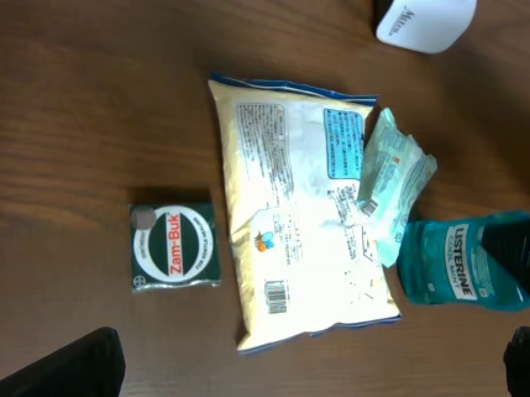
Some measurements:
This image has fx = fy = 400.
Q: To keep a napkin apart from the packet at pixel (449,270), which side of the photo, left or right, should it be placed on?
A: Left.
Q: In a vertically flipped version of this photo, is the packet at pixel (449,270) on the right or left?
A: Right.
